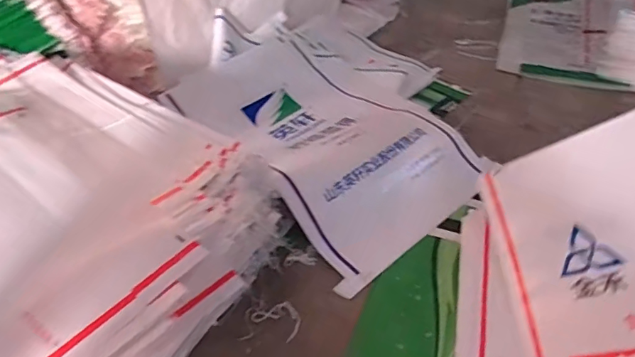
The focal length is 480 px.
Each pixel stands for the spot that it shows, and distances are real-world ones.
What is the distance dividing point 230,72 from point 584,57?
125.7 centimetres

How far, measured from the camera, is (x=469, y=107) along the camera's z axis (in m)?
1.485

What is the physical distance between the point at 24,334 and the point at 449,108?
49.24 inches

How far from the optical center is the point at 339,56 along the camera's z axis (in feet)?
5.128

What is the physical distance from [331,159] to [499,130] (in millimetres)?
542

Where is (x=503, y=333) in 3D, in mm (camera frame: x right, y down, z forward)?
(321, 267, 831)

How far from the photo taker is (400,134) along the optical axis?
3.974 ft

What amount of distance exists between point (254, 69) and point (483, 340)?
946 millimetres

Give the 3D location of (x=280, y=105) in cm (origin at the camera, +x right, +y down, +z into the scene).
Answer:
(-10.3, -20.6, 135.5)

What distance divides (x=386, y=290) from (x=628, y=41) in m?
1.234

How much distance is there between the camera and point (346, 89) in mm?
1411

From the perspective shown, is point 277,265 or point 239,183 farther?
point 277,265

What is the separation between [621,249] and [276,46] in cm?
103.8

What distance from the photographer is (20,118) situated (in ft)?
2.787

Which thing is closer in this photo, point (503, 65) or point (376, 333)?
point (376, 333)

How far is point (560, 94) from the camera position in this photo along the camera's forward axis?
1.485m

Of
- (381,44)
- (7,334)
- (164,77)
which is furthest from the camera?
(381,44)

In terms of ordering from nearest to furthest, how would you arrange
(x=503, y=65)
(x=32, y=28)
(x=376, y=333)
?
1. (x=376, y=333)
2. (x=32, y=28)
3. (x=503, y=65)

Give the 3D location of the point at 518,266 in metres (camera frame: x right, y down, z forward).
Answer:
(0.380, 0.166, 0.909)

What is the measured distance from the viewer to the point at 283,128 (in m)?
1.303

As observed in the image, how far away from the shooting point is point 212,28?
1.327m

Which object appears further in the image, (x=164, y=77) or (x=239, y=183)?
(x=164, y=77)

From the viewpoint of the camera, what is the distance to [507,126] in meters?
1.367
